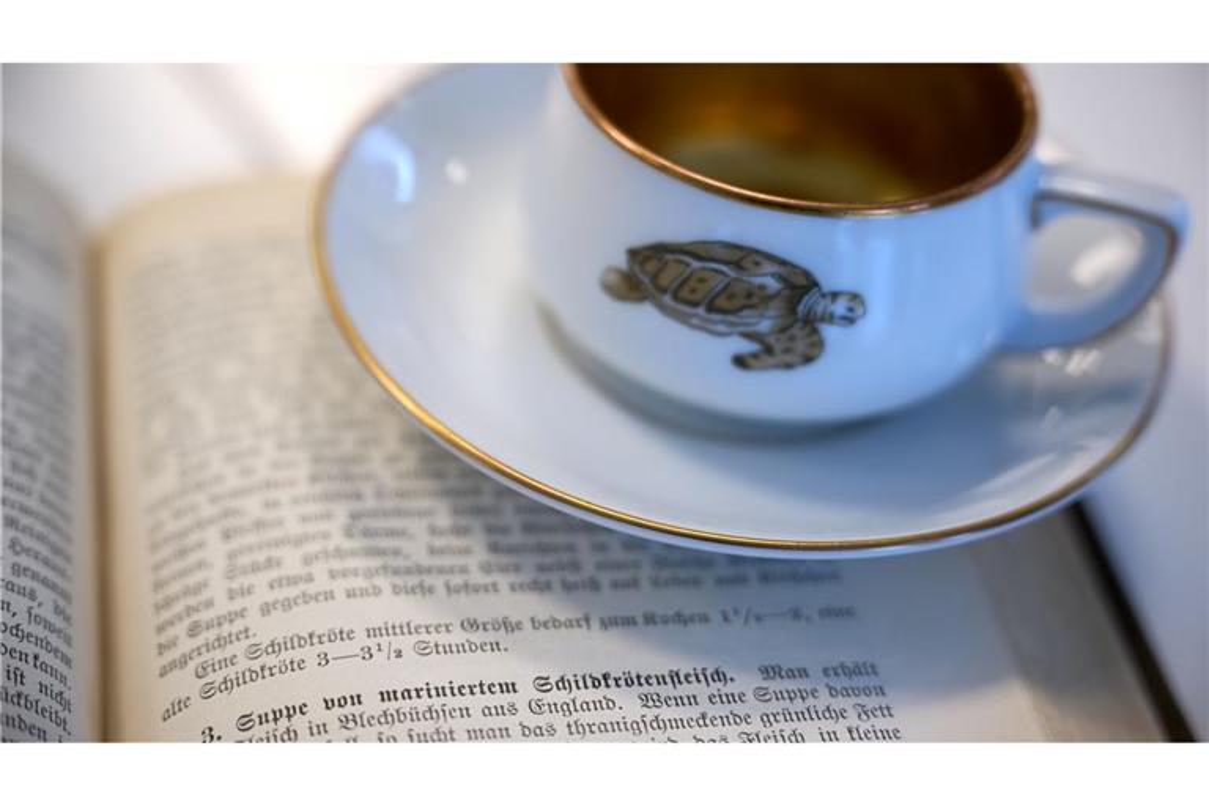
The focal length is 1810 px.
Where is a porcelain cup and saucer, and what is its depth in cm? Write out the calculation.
Position in the image: (750, 298)
Opposite edges: (315, 241), (1165, 348)
Size in pixels = sqrt((1165 - 315)**2 + (348 - 241)**2) = 857 px
True size ~ 14.3 cm
Distance from the camera = focal length * true size / size in pixels = 1810 * 14.3 / 857 = 30.2 cm
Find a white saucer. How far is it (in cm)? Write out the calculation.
Position in the image: (624, 457)
Opposite edges: (321, 243), (1064, 501)
Size in pixels = sqrt((1064 - 321)**2 + (501 - 243)**2) = 787 px
True size ~ 13.3 cm
Distance from the camera = focal length * true size / size in pixels = 1810 * 13.3 / 787 = 30.6 cm
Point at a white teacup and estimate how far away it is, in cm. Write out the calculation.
Position in the image: (811, 230)
Opposite edges: (528, 221), (1179, 240)
Size in pixels = sqrt((1179 - 528)**2 + (240 - 221)**2) = 651 px
True size ~ 10.5 cm
Distance from the camera = focal length * true size / size in pixels = 1810 * 10.5 / 651 = 29.2 cm
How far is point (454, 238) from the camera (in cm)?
33.4
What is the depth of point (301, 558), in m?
0.301
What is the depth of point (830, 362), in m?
0.287
